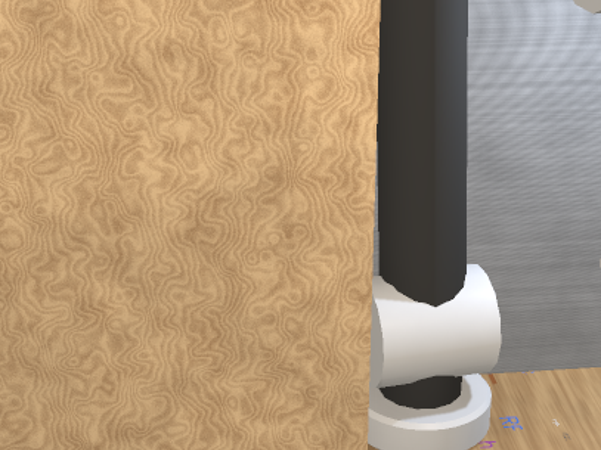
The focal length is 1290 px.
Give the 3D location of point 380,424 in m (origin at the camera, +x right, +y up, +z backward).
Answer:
(0.066, -0.165, -1.067)

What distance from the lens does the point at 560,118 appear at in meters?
1.24

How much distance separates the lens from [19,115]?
0.48 m

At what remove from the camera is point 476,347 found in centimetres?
105.0

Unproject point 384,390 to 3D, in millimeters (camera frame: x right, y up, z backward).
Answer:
(71, -140, -1090)

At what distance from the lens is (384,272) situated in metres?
1.05

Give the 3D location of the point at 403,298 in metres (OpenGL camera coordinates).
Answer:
(0.083, -0.059, -1.041)

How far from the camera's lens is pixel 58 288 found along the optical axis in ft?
1.67

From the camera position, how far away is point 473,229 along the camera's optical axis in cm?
127.5

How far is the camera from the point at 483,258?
4.231 ft

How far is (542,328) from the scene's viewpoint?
1.33 m

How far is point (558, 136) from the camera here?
4.083 ft
